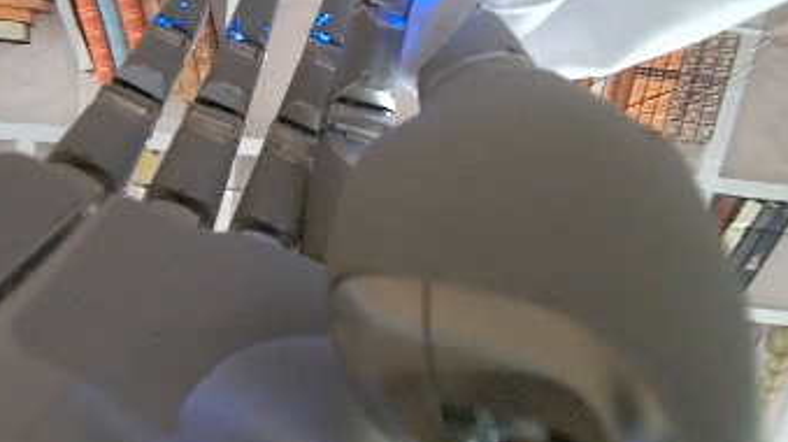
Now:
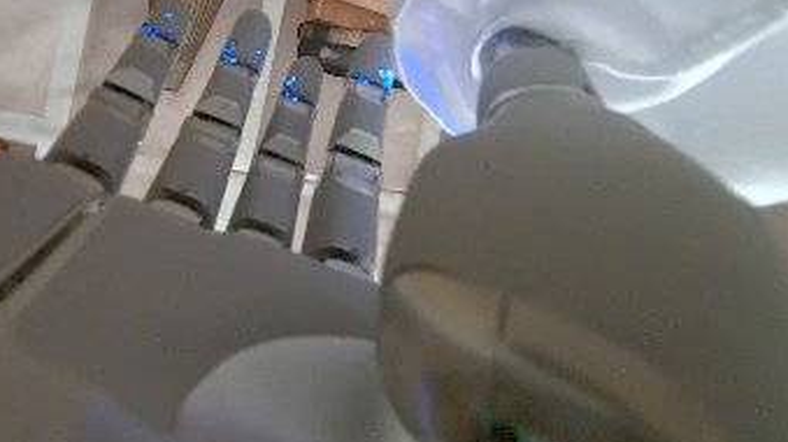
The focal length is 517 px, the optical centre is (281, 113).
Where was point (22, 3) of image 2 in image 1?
out of view
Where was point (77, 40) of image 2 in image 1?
out of view
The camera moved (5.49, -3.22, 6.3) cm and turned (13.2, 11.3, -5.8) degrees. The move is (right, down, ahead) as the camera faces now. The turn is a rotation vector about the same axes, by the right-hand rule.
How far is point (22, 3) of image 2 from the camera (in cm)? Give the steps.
Match in image 1: out of view, so can't triangulate
Depth ~ 39.5 cm
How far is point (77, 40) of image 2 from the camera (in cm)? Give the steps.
Match in image 1: out of view, so can't triangulate
Depth ~ 40.6 cm
